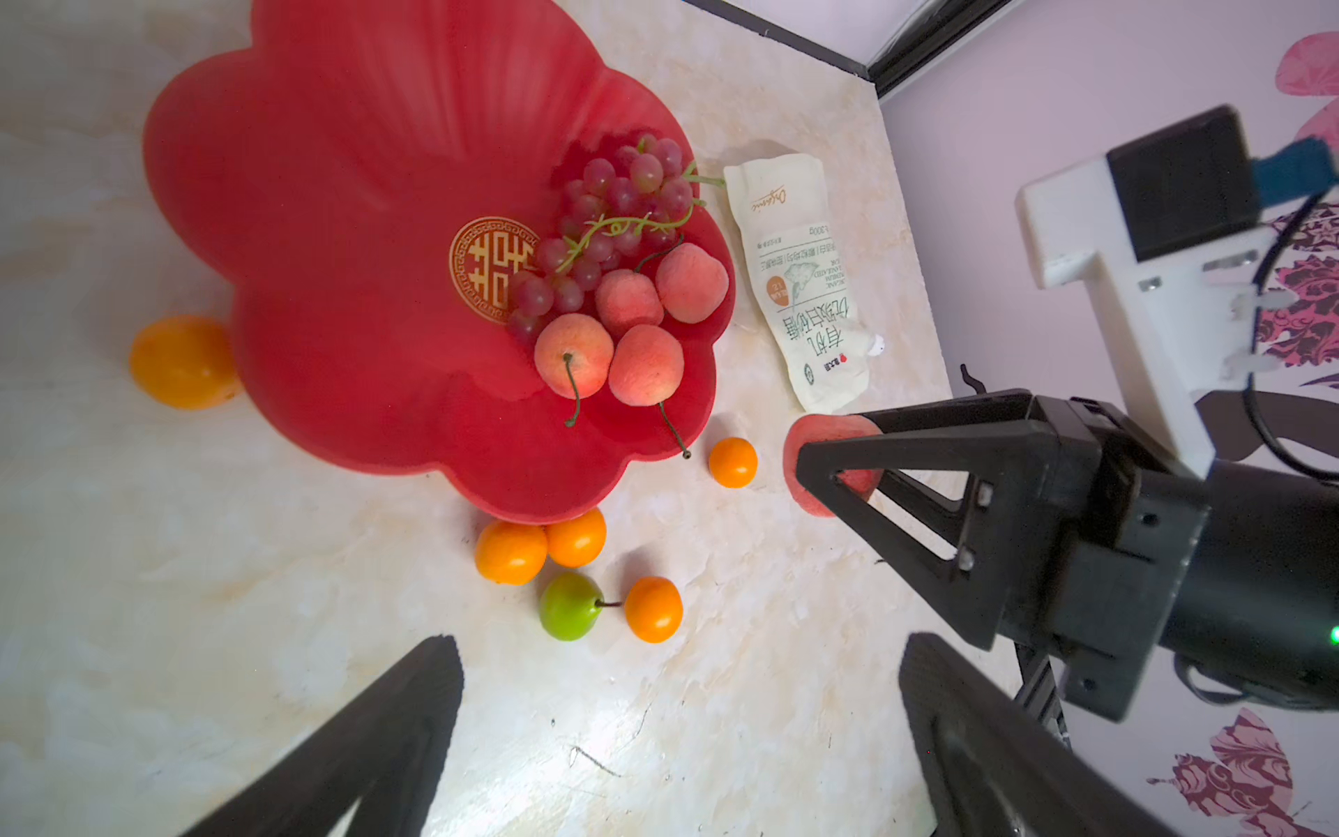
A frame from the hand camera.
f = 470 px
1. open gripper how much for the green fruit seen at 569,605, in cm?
3.0 cm
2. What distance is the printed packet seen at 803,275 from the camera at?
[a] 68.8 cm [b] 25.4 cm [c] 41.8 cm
[c] 41.8 cm
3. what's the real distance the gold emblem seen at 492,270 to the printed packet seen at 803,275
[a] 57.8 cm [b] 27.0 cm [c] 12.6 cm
[b] 27.0 cm
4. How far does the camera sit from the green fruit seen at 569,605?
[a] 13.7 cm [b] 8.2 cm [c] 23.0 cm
[c] 23.0 cm
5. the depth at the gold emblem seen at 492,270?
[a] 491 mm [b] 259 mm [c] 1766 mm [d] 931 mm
[b] 259 mm
